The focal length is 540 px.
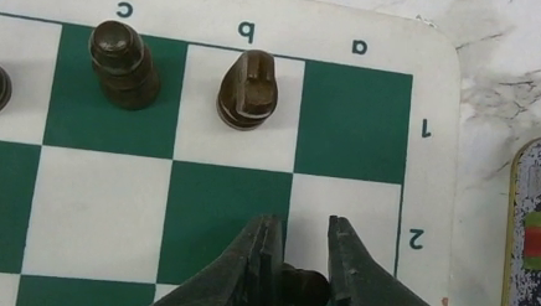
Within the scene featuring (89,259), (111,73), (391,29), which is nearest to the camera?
(111,73)

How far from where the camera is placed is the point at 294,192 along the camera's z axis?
170 millimetres

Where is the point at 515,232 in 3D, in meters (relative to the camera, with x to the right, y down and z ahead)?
(0.083, 0.027, 0.175)

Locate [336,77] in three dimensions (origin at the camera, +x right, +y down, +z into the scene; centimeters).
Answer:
(2.2, -2.5, 17.6)

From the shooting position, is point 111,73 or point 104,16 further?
point 104,16

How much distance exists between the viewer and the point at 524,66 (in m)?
0.19

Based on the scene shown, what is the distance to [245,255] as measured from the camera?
111 millimetres

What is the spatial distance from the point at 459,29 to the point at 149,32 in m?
0.10

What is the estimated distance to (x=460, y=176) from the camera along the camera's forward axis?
17.9 cm

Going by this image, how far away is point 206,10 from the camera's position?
0.17 metres

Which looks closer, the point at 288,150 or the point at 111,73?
the point at 111,73

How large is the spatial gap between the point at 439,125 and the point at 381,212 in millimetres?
36

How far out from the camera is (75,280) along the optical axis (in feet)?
0.52

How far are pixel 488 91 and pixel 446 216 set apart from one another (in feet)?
0.16

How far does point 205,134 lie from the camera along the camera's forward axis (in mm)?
169

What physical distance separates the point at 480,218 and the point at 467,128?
0.104 feet

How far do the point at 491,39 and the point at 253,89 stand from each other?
10.1cm

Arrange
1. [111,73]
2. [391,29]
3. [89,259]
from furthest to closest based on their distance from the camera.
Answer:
1. [391,29]
2. [89,259]
3. [111,73]

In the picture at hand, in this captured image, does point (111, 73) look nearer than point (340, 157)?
Yes

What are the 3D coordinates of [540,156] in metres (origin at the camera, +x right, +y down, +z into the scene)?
(0.088, 0.001, 0.167)

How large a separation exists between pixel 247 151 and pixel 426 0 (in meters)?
0.08

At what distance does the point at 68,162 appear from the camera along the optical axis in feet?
0.54

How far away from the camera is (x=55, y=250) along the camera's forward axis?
0.524ft
